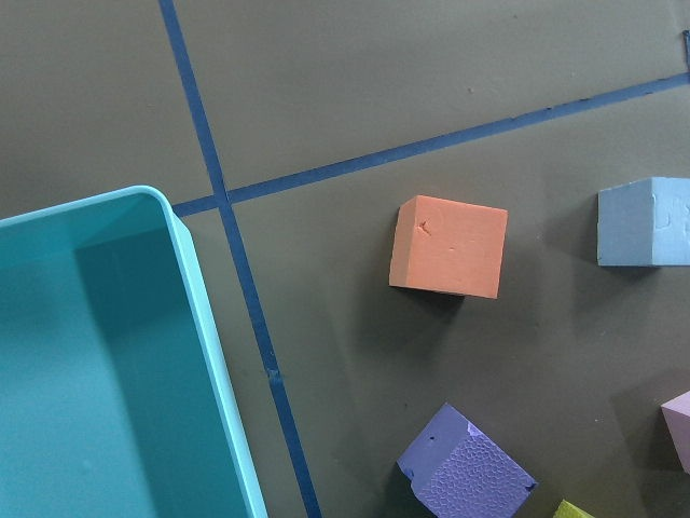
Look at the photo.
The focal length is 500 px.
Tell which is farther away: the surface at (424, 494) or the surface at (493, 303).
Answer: The surface at (493, 303).
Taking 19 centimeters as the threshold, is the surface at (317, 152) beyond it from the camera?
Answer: Yes.
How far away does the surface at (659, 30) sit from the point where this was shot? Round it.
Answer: 41 centimeters.
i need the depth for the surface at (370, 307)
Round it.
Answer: 38 centimeters.
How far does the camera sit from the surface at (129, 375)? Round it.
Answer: 36 centimeters.
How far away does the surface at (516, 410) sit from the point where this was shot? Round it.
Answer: 39 centimeters.
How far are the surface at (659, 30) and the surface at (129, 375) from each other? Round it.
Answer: 50 centimeters.
